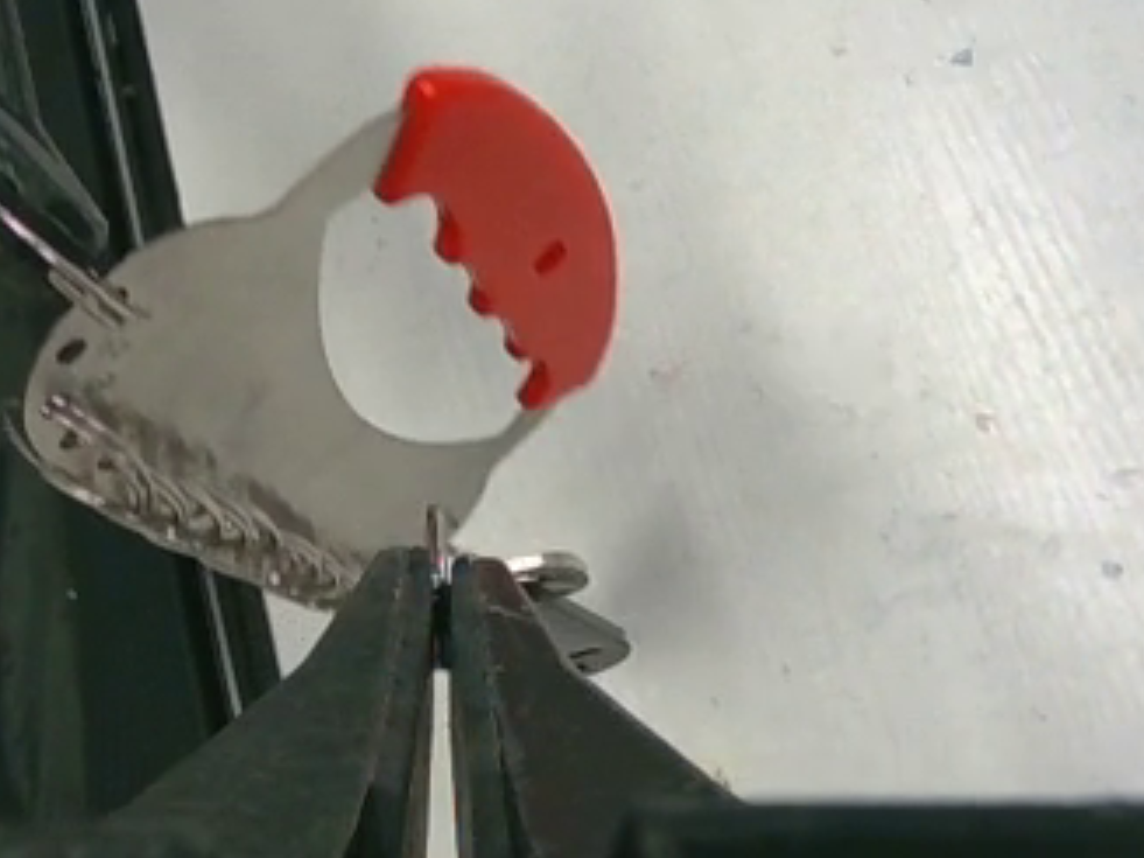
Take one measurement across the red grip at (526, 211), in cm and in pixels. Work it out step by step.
Real span ≈ 2.5 cm
Edges: (453, 262), (591, 166)
Apparent span = √((591 − 453)² + (262 − 166)²) = 168 px
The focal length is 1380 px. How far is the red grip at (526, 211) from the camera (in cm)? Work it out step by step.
Depth = focal length × real span ÷ apparent span = 1380 × 2.5 ÷ 168 = 20.5 cm
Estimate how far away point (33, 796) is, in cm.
39.3
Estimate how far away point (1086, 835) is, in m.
0.033
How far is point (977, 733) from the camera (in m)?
0.309
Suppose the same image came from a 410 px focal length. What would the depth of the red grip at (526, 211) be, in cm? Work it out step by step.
Depth = focal length × real span ÷ apparent span = 410 × 2.5 ÷ 168 = 6.1 cm
